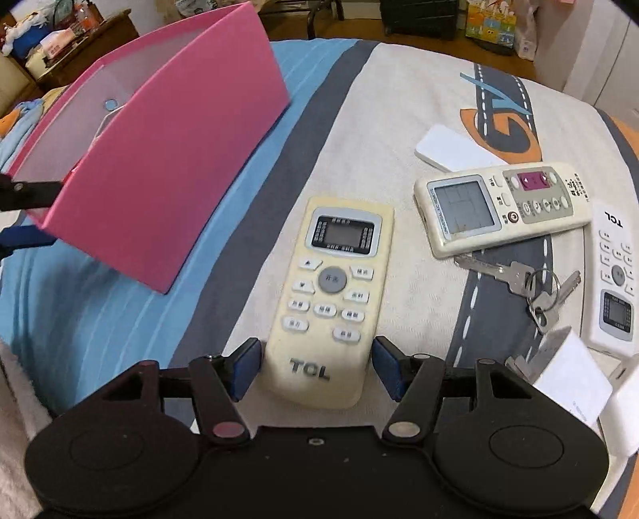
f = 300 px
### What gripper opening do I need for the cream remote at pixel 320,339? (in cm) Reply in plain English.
A gripper closing on the cream remote at pixel 320,339 needs an opening of about 5.1 centimeters.

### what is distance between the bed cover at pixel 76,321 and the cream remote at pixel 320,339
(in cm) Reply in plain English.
In the real scene, the bed cover at pixel 76,321 and the cream remote at pixel 320,339 are separated by 22.2 centimeters, point to point.

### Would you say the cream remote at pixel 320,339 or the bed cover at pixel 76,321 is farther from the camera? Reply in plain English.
Comparing the cream remote at pixel 320,339 with the bed cover at pixel 76,321, the object at greater depth is the bed cover.

